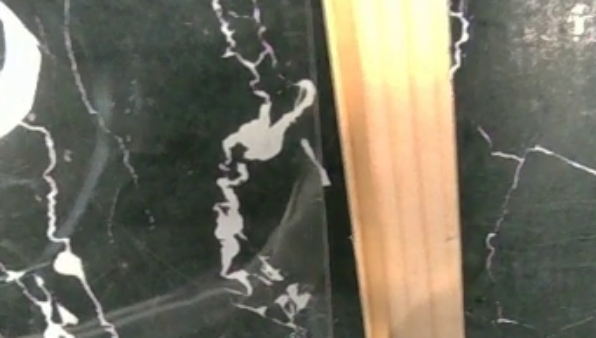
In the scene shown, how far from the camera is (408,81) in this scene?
139 mm

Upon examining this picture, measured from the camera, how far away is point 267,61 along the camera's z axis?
150 mm

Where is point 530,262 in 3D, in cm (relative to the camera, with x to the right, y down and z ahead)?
(4.8, 2.0, 16.3)

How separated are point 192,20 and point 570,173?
79 mm

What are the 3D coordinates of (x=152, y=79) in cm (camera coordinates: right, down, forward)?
(-2.9, -1.8, 15.3)

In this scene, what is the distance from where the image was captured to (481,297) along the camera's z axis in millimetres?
168

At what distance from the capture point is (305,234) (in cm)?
16.5

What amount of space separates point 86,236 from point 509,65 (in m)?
0.095

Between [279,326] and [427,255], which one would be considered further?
[279,326]

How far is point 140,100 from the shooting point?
155 millimetres

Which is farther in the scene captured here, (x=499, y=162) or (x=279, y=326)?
(x=279, y=326)

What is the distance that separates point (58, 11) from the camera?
14.8 centimetres

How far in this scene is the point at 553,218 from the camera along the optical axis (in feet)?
0.521

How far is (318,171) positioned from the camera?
158mm

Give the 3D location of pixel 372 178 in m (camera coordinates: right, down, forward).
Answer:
(0.014, 0.002, 0.147)

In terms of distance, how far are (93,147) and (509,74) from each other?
0.275 feet

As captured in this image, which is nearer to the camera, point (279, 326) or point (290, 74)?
point (290, 74)

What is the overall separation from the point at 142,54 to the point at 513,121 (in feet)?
0.238

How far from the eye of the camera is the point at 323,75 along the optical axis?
150 mm

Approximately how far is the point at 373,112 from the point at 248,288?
0.177 feet

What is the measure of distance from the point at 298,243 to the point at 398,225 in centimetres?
2.6
